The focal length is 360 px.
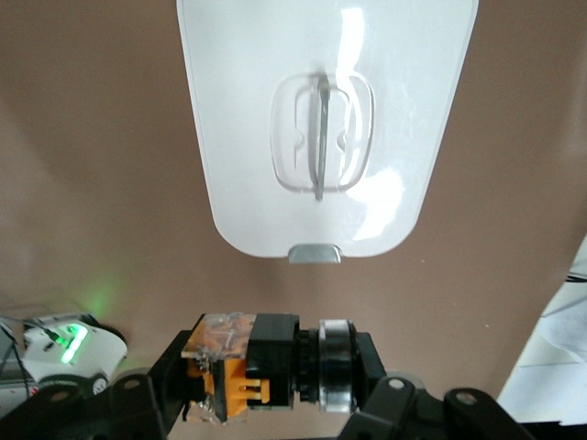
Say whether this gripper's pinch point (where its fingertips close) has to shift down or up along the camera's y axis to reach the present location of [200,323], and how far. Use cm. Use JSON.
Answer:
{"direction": "up", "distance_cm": 2.0}

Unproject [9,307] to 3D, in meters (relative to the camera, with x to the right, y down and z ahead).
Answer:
(-0.595, 0.173, 0.731)

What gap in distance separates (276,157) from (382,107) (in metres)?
0.109

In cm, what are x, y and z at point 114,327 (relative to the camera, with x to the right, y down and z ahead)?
(-40.4, 23.0, 78.3)

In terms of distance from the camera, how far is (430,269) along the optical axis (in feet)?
2.234

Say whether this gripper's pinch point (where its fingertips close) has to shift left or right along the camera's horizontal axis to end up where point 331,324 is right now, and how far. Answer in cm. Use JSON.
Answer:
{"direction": "right", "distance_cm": 2.4}

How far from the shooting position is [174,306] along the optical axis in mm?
736

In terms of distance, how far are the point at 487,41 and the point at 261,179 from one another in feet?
1.062

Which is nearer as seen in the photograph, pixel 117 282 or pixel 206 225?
pixel 206 225

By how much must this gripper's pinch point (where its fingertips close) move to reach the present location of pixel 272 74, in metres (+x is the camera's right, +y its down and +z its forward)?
(-0.010, -0.189, 0.137)

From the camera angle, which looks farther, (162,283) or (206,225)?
(162,283)

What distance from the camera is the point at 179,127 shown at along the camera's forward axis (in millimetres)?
487

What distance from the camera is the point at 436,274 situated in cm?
68.9

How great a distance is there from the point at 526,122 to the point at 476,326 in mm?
500

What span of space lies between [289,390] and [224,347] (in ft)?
0.093

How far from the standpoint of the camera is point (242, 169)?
0.360 m

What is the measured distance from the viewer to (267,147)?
1.131ft

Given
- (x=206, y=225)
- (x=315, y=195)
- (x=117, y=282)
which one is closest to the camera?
(x=315, y=195)

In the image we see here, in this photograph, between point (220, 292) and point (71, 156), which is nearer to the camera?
point (71, 156)

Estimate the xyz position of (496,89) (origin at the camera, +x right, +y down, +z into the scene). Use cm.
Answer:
(26.2, -17.6, 46.1)

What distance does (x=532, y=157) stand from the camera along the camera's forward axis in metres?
0.525

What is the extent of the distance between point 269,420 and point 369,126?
106.4 cm

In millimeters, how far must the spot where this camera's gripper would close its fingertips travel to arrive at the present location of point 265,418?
1088

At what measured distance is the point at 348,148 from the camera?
1.144 feet

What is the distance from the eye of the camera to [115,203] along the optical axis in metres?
0.567

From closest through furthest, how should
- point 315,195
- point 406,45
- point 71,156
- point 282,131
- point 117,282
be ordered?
point 406,45 → point 282,131 → point 315,195 → point 71,156 → point 117,282

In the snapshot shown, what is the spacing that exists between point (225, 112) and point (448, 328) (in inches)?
28.45
